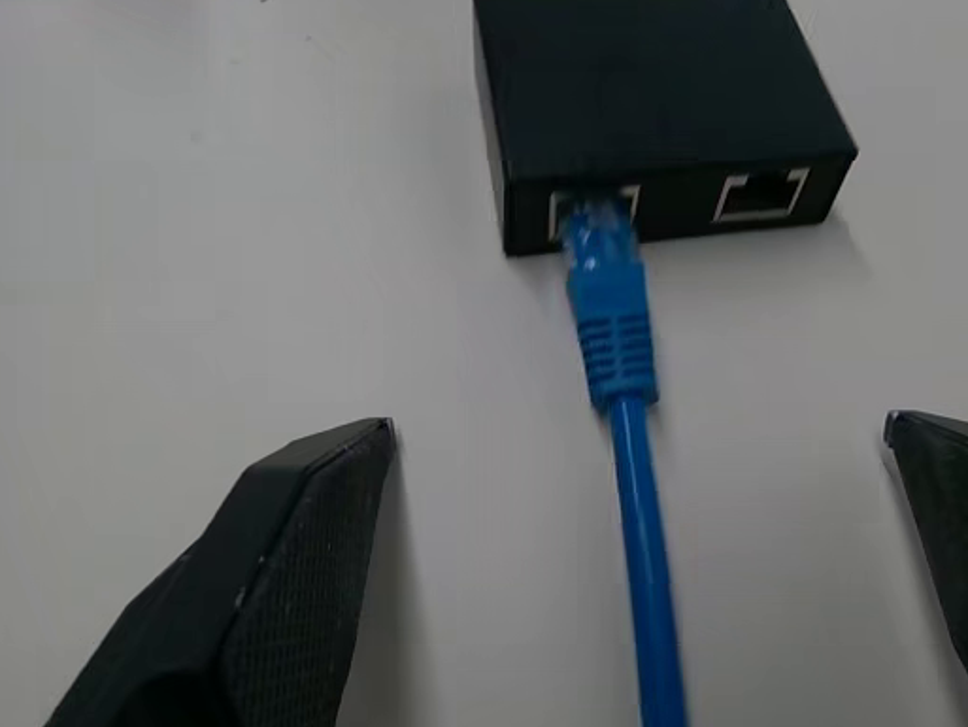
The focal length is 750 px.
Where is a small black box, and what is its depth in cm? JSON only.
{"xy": [680, 97], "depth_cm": 12.0}
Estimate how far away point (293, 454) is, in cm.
8.0
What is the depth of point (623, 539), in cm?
9.8
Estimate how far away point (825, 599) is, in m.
0.099
